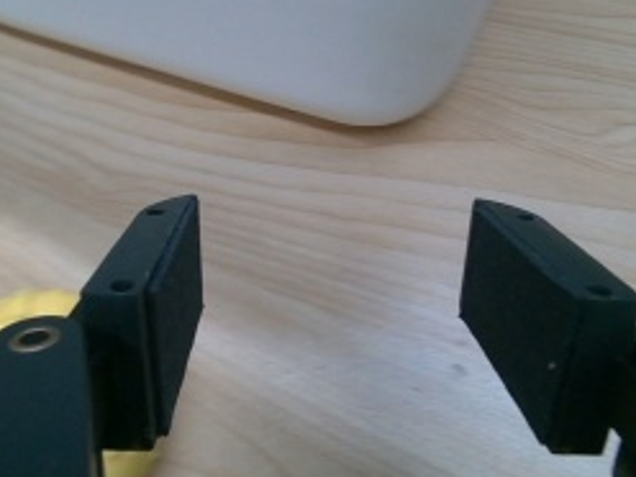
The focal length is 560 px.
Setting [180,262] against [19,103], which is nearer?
[180,262]

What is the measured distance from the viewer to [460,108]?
209mm

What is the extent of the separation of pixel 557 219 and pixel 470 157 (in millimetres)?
35

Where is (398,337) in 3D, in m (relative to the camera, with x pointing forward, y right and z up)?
(0.162, 0.023, -0.028)

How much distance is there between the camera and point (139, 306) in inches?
2.79

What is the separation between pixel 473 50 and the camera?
0.226 m

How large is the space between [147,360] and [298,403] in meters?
0.086

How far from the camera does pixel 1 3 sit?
215mm

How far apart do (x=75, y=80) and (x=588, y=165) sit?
0.198 meters

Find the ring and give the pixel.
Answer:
(6,314)

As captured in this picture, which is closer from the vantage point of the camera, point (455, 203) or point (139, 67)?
point (455, 203)

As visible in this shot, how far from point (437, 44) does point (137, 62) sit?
0.116 m

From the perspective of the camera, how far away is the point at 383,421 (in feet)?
0.491

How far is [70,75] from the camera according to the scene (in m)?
0.223

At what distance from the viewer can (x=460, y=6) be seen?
0.531ft

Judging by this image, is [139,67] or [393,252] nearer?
[393,252]

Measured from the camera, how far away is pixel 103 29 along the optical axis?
201 millimetres

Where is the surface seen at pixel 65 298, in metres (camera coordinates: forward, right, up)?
(0.157, -0.073, -0.017)
